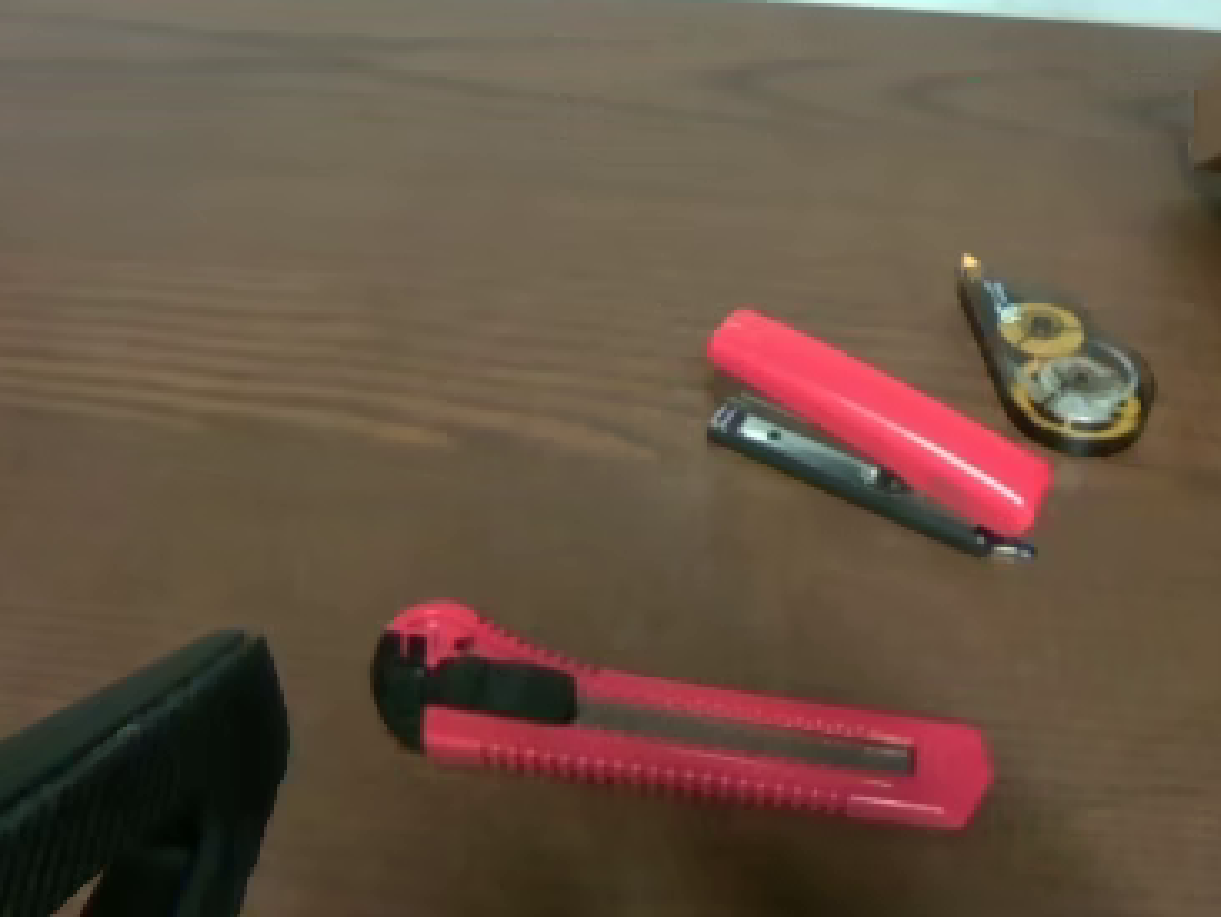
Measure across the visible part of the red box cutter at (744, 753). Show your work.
Physical size ≈ 14.0 cm
Edges: (376, 664), (972, 809)
Apparent size = √((972 - 376)² + (809 - 664)²) = 613 px
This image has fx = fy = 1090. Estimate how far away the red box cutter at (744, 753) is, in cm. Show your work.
Depth = focal length · physical size / apparent size = 1090 · 14.0 / 613 = 24.9 cm
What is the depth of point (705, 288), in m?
0.393
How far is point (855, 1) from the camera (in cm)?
59.5
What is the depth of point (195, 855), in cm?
8.6
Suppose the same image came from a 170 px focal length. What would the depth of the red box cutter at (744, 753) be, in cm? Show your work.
Depth = focal length · physical size / apparent size = 170 · 14.0 / 613 = 3.9 cm
